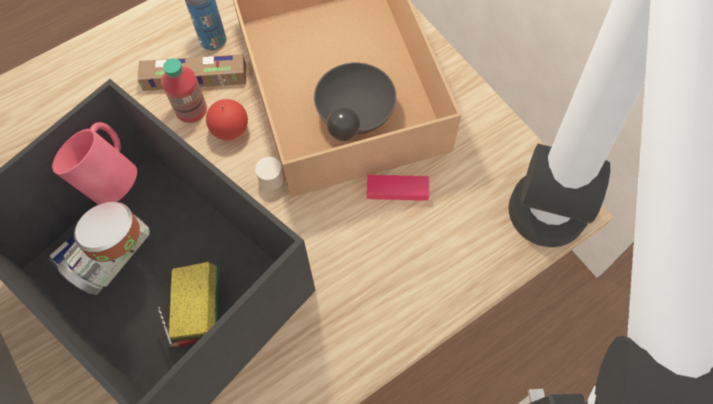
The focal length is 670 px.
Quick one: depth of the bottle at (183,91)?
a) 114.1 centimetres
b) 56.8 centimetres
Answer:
a)
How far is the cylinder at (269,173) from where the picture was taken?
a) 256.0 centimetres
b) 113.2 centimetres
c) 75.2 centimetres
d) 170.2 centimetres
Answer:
b)
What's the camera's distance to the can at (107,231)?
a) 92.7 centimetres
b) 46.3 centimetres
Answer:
a)
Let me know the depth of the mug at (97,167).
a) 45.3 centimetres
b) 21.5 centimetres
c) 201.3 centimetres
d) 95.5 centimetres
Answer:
d)
